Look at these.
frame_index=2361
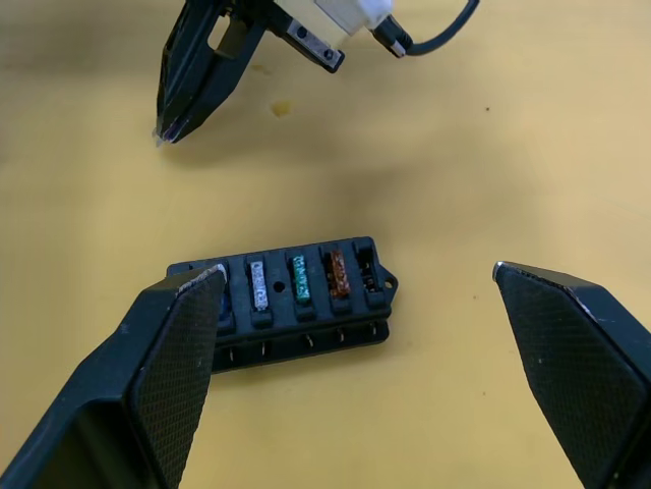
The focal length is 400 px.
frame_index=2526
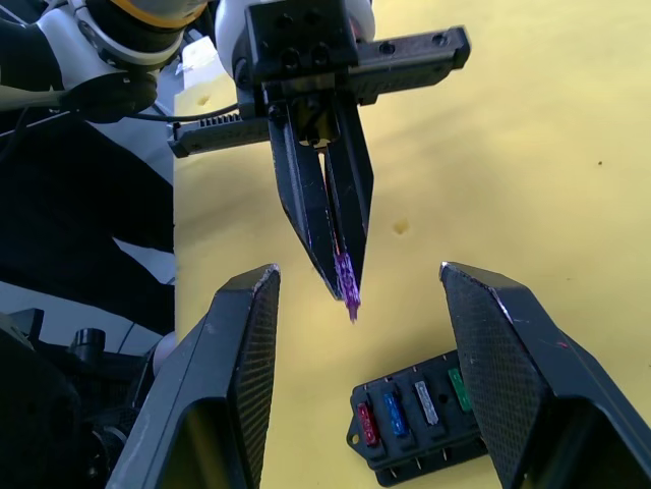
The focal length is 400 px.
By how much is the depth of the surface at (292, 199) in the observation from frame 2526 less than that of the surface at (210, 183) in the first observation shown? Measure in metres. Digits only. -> 0.071
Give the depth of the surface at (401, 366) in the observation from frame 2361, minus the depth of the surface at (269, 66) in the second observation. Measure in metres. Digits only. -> 0.050
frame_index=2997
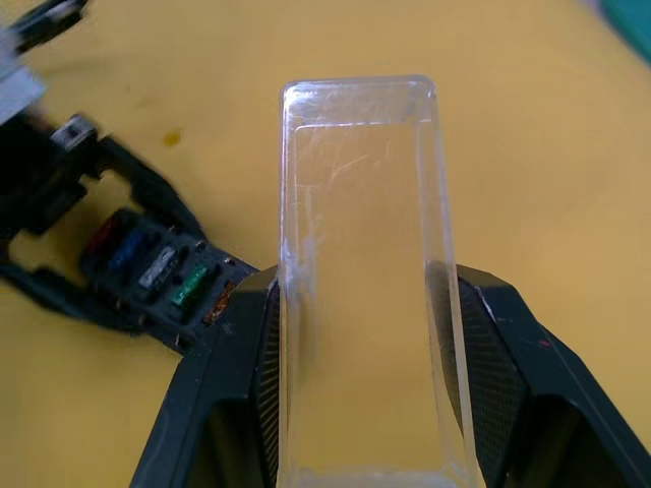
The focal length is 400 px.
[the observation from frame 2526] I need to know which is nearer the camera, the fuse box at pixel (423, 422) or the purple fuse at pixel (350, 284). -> purple fuse
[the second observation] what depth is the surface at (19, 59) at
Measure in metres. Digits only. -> 0.241
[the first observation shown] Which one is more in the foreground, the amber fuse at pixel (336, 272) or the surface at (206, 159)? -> amber fuse at pixel (336, 272)
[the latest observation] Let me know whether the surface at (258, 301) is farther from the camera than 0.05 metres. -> yep
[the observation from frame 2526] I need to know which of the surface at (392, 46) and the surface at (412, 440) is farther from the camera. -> surface at (412, 440)
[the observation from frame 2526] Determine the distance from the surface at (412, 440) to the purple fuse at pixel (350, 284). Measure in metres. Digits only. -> 0.103
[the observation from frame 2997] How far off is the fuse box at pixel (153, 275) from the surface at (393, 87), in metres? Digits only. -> 0.133
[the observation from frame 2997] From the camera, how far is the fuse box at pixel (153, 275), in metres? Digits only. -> 0.177
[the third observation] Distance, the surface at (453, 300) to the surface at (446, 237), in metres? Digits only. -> 0.017
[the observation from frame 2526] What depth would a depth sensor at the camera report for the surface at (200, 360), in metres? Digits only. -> 0.064
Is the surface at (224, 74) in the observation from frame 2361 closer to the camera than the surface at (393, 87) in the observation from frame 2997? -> nope
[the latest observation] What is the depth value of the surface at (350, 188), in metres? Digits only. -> 0.101
